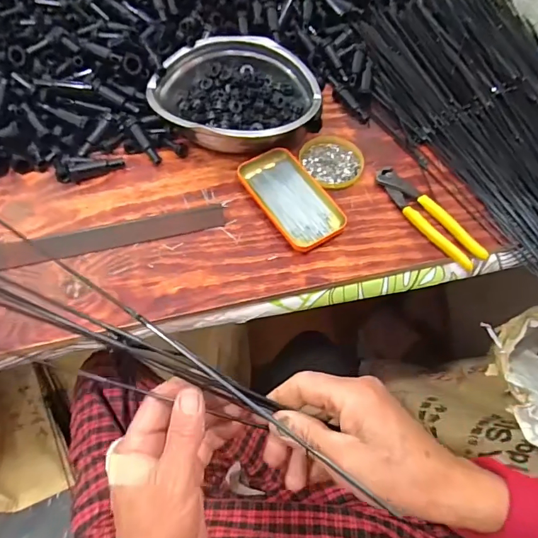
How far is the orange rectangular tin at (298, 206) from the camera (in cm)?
52.6
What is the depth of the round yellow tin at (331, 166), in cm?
56.8
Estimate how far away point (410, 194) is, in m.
0.52
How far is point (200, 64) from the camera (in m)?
0.56
